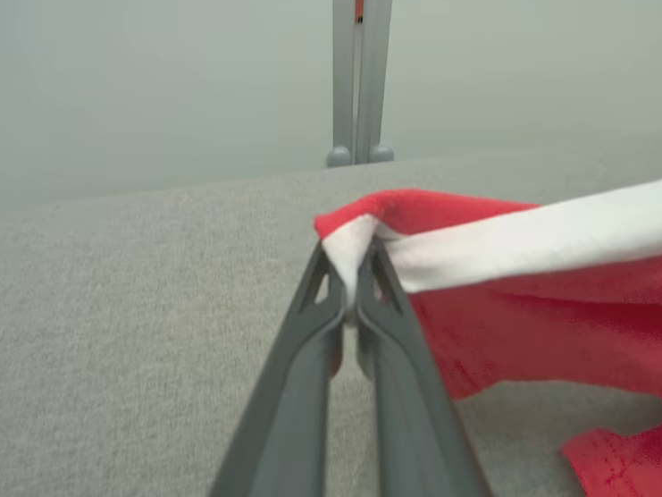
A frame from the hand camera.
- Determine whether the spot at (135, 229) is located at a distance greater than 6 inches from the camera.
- yes
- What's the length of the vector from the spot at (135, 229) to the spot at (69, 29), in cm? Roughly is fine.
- 37 centimeters
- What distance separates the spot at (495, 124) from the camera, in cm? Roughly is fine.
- 73 centimeters
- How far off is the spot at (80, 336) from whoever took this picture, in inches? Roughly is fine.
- 9 inches
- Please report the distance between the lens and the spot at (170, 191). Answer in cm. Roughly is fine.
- 35 centimeters
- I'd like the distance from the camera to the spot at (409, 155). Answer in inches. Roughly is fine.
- 29 inches
